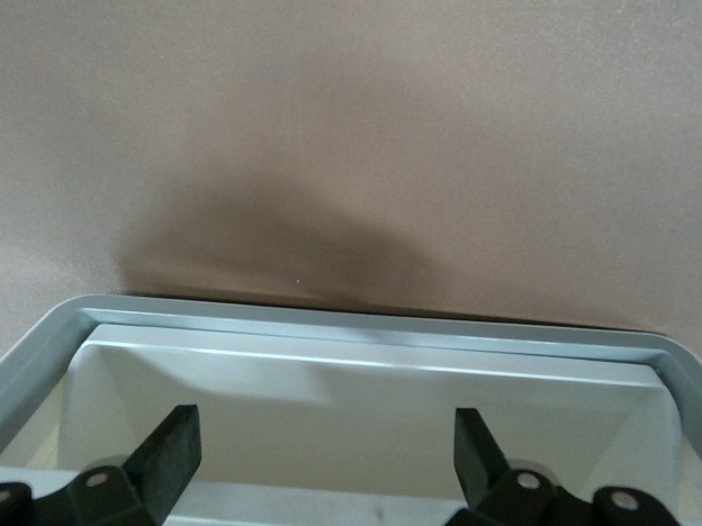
[request] What's the straight distance from the drawer at x=362, y=375 over to the spot at pixel x=672, y=27? (Unit: centimetres)
[reply] about 16.0 centimetres
[request] What's the straight distance from the spot at pixel x=396, y=26 over to the spot at pixel x=244, y=173? (Unit: centimetres)
[reply] about 7.7 centimetres
[request] What's the straight distance from the spot at pixel x=312, y=343 over to the spot at pixel x=290, y=490? (Unit: centimetres)
[reply] about 6.5 centimetres
[request] What's the straight distance from the spot at pixel x=669, y=164 over to the spot at pixel x=592, y=395? (Unit: centimetres)
[reply] about 9.6 centimetres
[request] Figure out whether the spot at pixel x=290, y=490 or the spot at pixel x=312, y=343 is nearer the camera.
[reply] the spot at pixel x=290, y=490
[request] Which is further off, the drawer at x=362, y=375 or the spot at pixel x=396, y=26?
[reply] the drawer at x=362, y=375
[request] Which one is closer to the lens, the spot at pixel x=592, y=395 or the spot at pixel x=669, y=164, in this image?
[reply] the spot at pixel x=669, y=164
[request] distance camera the spot at pixel x=672, y=27
(Unit: centimetres)
[reply] about 13.1 centimetres
